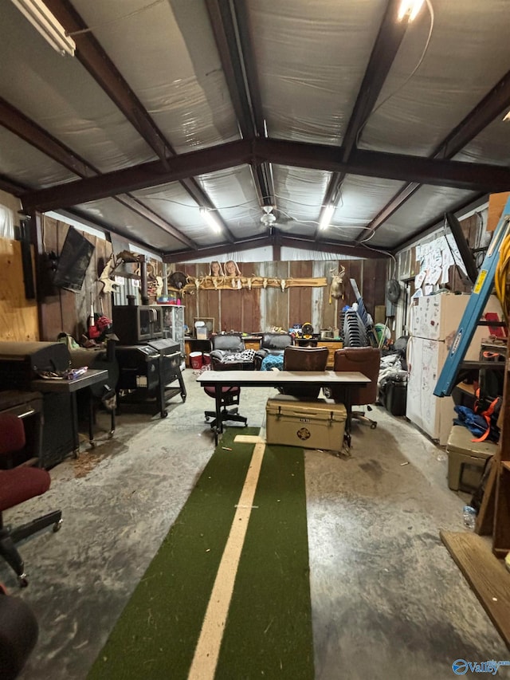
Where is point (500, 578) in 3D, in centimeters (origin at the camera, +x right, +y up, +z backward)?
(133, -129, -164)

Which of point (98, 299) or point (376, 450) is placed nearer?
point (376, 450)

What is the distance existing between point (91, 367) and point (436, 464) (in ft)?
12.7

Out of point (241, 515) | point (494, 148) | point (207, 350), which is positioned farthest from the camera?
point (207, 350)

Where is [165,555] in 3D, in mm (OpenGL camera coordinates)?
(-546, -1310, -1841)

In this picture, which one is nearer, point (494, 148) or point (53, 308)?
point (494, 148)

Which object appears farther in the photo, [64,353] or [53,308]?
[53,308]

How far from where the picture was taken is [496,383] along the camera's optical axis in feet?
9.47

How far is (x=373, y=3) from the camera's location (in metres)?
1.82

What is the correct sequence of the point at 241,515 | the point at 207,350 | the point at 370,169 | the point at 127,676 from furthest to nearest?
the point at 207,350, the point at 370,169, the point at 241,515, the point at 127,676

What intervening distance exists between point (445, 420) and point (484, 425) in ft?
2.51

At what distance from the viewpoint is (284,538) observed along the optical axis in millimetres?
1979

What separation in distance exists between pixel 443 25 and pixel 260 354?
17.7 ft

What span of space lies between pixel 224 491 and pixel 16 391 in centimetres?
193

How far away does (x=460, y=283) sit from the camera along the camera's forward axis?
4.47 m

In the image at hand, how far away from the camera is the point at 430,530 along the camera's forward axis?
6.75ft

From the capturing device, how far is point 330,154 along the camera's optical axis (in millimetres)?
3588

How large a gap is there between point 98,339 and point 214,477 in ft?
9.86

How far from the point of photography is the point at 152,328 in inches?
178

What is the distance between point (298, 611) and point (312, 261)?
7.34 meters

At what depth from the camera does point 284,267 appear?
7.98 metres

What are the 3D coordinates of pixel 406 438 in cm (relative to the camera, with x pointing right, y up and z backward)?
(175, -114, -350)

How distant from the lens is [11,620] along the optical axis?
662mm
